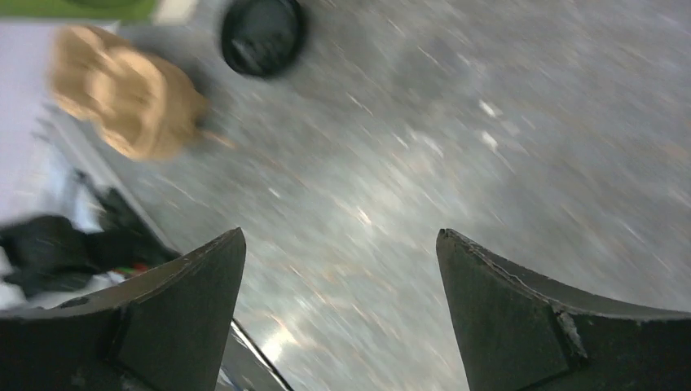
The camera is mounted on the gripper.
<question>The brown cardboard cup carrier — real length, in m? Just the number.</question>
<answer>0.210</answer>
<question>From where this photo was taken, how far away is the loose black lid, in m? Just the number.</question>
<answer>0.358</answer>
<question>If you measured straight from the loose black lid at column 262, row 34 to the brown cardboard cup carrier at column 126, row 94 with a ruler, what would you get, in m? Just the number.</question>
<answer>0.177</answer>
